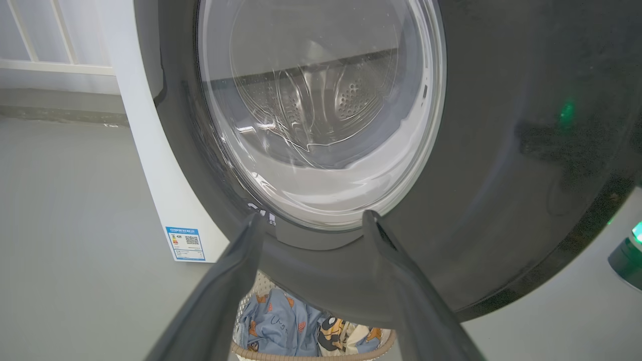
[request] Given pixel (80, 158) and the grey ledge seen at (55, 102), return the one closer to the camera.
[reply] Pixel (80, 158).
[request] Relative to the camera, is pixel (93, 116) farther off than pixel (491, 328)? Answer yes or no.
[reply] Yes.
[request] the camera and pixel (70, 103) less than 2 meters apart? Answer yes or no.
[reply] Yes.
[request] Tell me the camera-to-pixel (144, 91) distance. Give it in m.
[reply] 0.346 meters.
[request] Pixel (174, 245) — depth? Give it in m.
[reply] 0.525 meters.
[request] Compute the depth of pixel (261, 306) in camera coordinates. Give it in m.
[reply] 0.465 meters.
